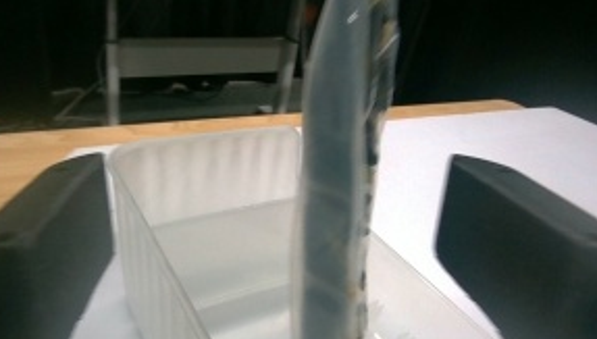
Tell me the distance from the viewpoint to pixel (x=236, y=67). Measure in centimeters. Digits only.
195.9
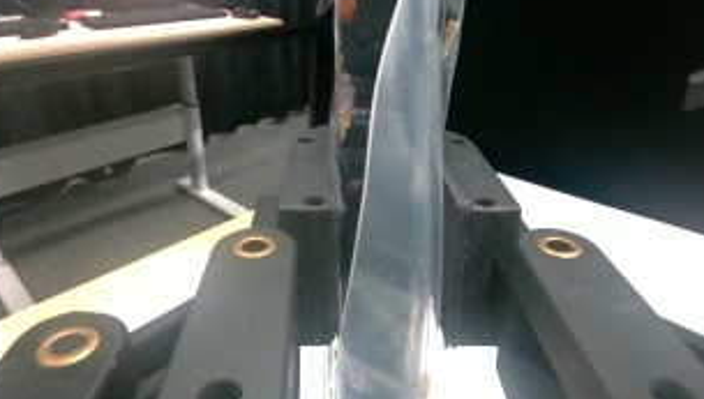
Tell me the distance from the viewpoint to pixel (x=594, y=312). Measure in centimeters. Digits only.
6.3
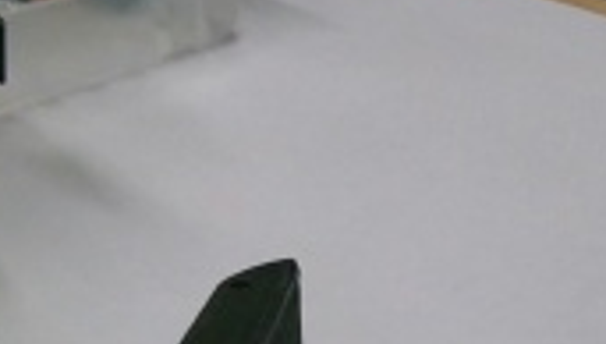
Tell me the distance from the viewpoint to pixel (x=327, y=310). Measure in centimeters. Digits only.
26.1
